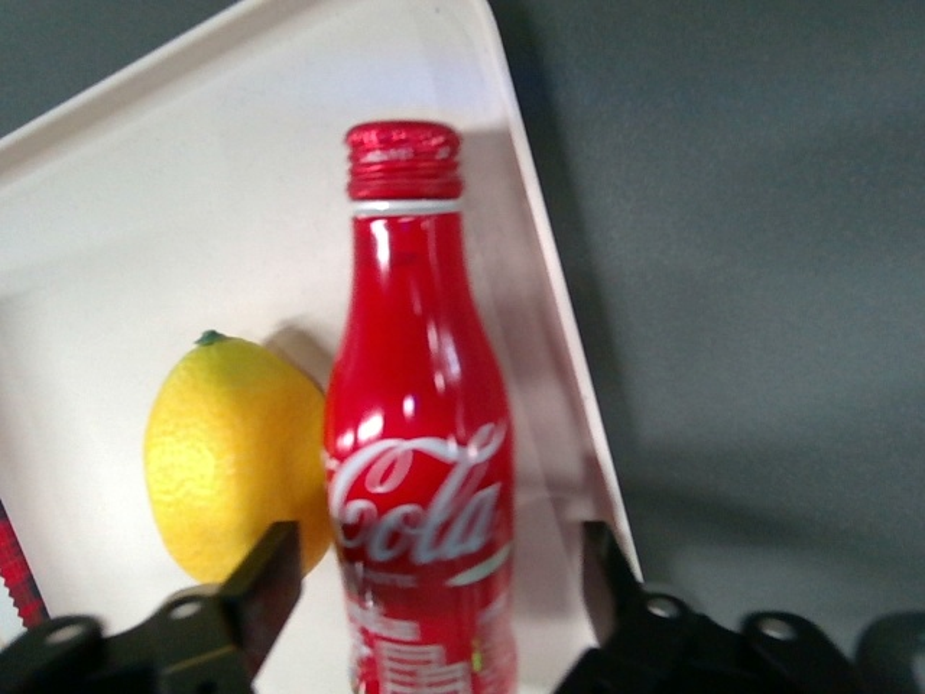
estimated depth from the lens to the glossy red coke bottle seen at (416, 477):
5.0 inches
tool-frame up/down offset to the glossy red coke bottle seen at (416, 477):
up 1.1 inches
